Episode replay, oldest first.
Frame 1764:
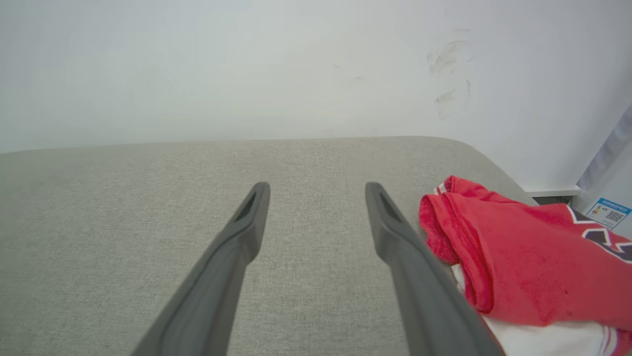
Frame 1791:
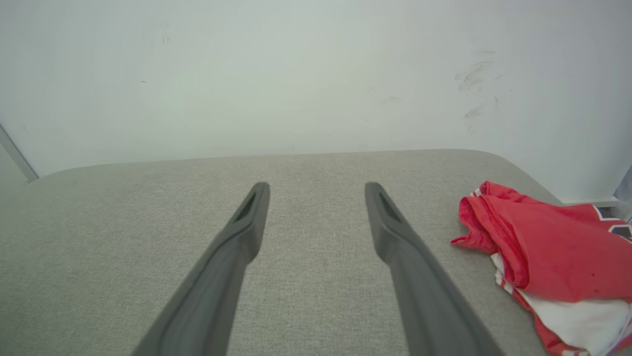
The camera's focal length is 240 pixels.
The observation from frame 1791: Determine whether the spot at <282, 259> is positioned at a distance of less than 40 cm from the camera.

yes

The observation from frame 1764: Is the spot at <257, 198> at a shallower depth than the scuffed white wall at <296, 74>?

yes

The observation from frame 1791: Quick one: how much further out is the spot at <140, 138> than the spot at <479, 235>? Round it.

45 cm

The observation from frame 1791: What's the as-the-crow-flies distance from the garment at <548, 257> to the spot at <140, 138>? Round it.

91 cm

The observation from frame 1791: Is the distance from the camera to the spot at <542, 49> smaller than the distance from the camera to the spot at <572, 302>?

no

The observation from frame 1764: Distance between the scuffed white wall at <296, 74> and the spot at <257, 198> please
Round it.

50 cm

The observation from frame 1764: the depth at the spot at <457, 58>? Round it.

51 cm

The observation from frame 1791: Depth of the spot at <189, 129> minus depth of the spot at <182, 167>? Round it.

18 cm

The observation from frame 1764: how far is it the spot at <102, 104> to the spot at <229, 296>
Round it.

74 cm

